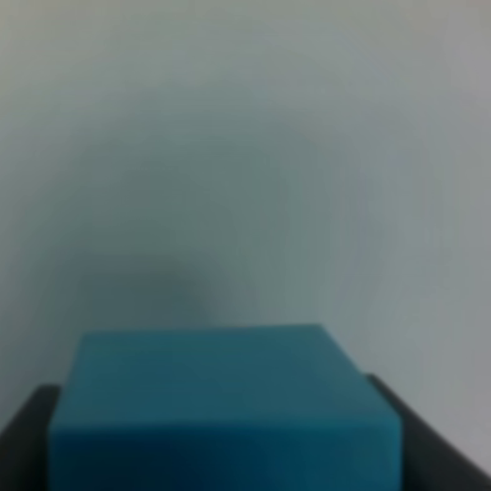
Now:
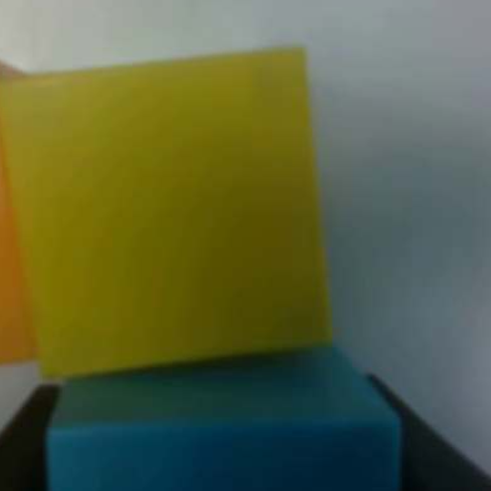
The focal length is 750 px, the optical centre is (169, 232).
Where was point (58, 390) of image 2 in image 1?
on the gripper
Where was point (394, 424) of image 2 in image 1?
on the gripper
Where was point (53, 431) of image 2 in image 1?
on the gripper
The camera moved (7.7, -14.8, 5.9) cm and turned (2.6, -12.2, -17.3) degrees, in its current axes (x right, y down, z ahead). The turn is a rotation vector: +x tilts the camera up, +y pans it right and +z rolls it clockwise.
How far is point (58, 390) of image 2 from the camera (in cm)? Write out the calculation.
Same point in image 1: it moves with the camera, so can't triangulate
Depth by eye: about 11.4 cm
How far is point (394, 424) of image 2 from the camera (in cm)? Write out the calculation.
Same point in image 1: it moves with the camera, so can't triangulate
Depth by eye: about 9.0 cm
